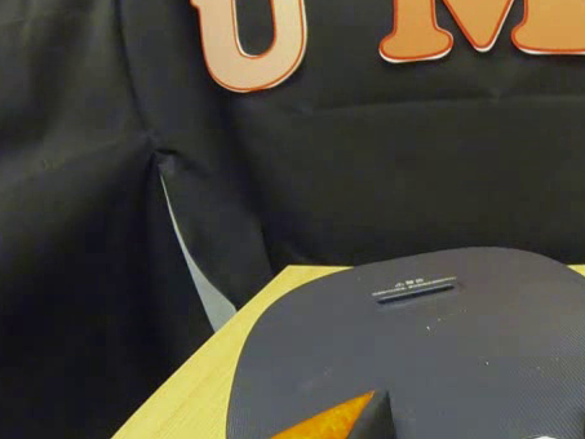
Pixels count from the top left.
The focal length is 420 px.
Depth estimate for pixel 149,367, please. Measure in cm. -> It's about 97.3 centimeters away.
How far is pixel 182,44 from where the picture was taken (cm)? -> Close to 90.1 centimeters.
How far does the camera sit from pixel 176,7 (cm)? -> Maybe 86.3 centimeters.
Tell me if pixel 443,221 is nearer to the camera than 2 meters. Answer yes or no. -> Yes
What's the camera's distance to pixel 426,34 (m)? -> Roughly 0.565 meters from the viewpoint.
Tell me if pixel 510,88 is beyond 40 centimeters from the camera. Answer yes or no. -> Yes
